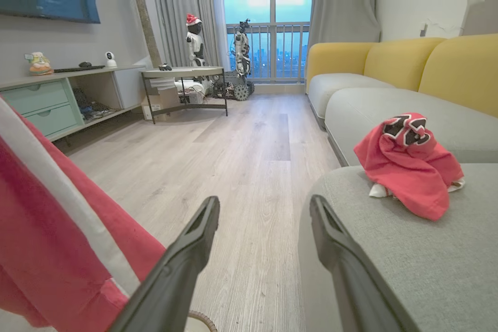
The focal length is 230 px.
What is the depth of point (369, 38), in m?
3.052
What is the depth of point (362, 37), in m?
3.088
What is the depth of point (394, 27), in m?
2.570
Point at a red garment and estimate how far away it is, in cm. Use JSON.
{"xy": [407, 163], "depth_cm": 37.4}
